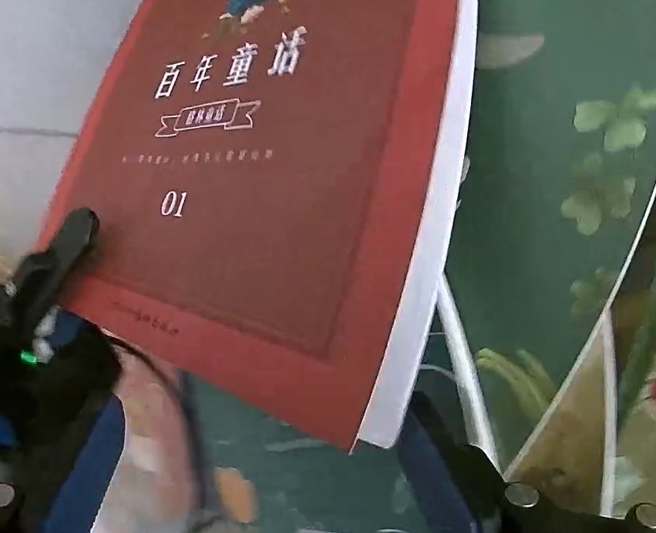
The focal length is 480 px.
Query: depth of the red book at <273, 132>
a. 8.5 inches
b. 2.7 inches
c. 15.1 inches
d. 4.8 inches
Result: d. 4.8 inches
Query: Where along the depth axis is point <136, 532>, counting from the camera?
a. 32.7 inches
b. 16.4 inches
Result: b. 16.4 inches
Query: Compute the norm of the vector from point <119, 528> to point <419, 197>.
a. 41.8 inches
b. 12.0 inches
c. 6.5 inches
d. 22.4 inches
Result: d. 22.4 inches
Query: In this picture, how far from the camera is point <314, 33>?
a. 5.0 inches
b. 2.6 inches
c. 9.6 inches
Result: a. 5.0 inches
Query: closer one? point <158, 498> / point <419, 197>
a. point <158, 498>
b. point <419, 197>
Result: b. point <419, 197>
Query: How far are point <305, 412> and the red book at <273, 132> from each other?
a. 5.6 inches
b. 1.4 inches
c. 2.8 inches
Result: c. 2.8 inches
